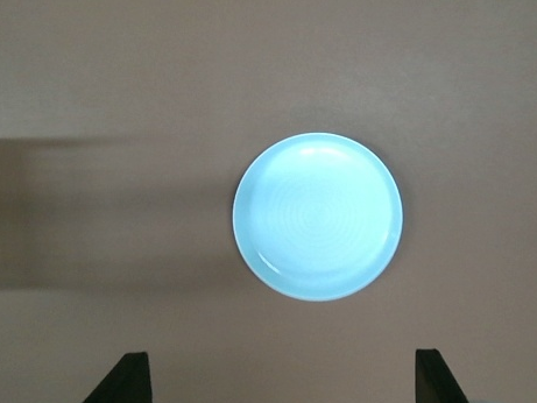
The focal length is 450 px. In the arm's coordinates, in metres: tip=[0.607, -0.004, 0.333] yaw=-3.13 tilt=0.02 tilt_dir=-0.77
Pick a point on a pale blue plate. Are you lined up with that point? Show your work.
Pale blue plate: pixel (318, 210)
Spot straight below the gripper: (303, 218)
Offset right in the image: about 0.016 m
Offset up in the image: about 0.008 m
Image right, in the arm's axes = (cos(yaw), sin(yaw)) = (cos(-3.13), sin(-3.13)) = (-1.000, -0.012)
Image up, in the arm's axes = (-sin(yaw), cos(yaw)) = (0.012, -1.000)
Move = offset right * image right + offset up * image up = 0.016 * (-1.000, -0.012) + 0.008 * (0.012, -1.000) = (-0.016, -0.008) m
Target = tip + move = (0.607, -0.004) + (-0.016, -0.008) = (0.591, -0.012) m
Distance to move = sqrt((-0.016)^2 + (-0.008)^2) = 0.018 m
Lined up (within 0.02 m)? 0.018 < 0.02, so yes
